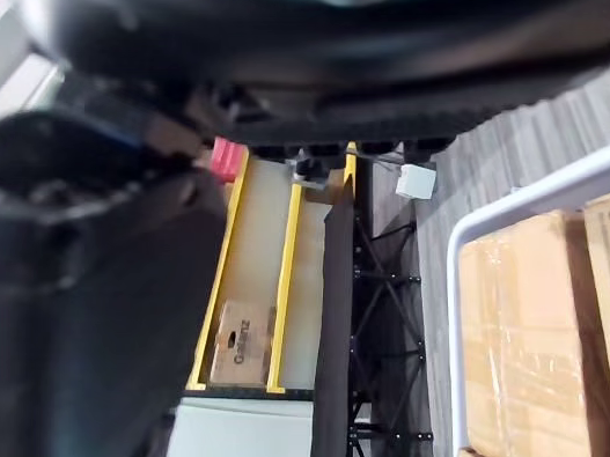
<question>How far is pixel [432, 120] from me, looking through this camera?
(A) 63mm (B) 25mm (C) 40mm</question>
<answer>(A)</answer>
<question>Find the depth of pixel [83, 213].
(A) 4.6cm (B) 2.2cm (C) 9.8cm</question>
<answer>(A)</answer>
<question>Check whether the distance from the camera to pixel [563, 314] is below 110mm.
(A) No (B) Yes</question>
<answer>(A)</answer>
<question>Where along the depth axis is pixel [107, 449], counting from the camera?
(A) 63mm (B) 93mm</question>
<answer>(A)</answer>
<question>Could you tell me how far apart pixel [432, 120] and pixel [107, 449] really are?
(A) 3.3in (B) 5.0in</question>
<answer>(A)</answer>
